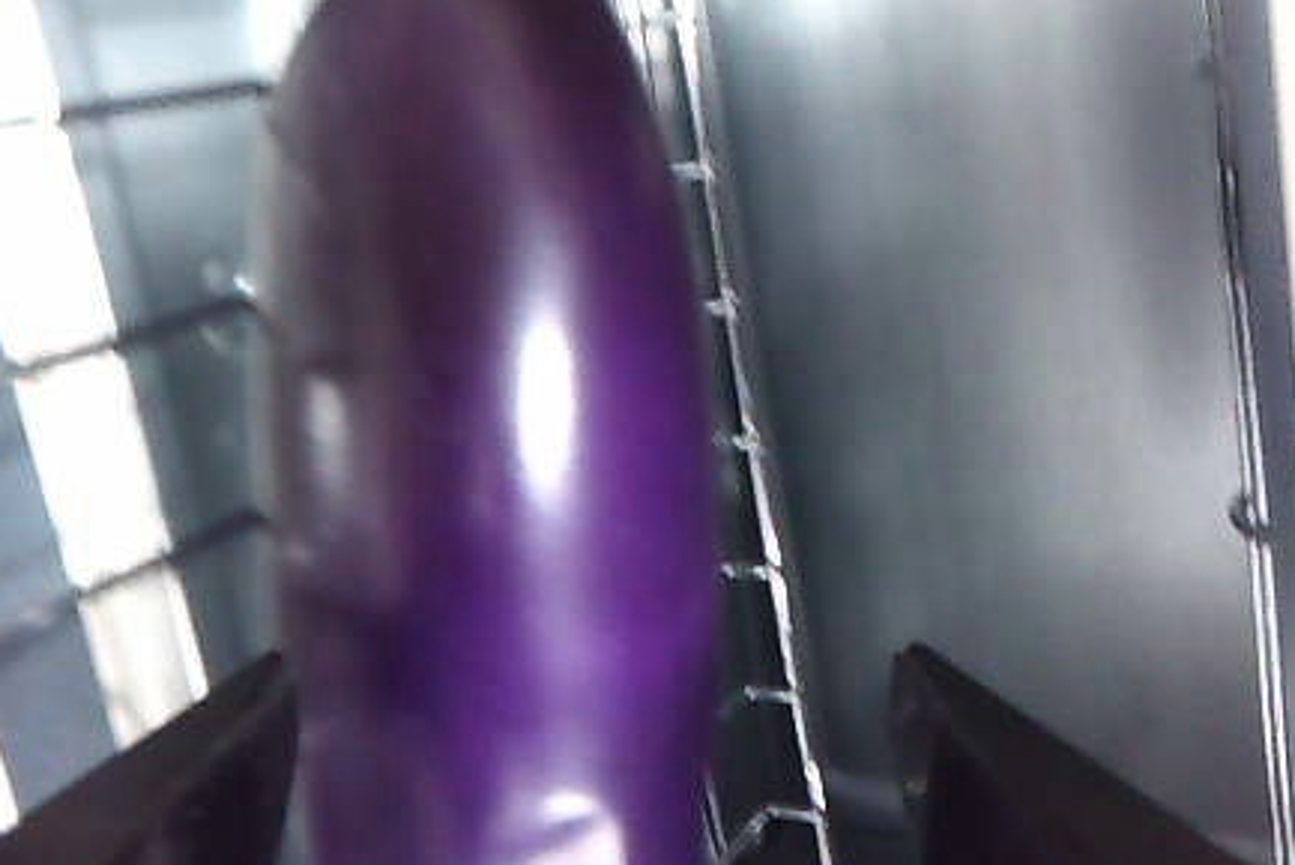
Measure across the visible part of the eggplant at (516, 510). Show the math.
Physical size: about 4.0 cm
Endpoints: (276, 524), (715, 499)
Apparent size = sqrt((715 - 276)^2 + (524 - 499)^2) = 440 px
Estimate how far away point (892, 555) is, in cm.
29.7
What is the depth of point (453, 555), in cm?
11.2
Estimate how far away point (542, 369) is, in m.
0.108
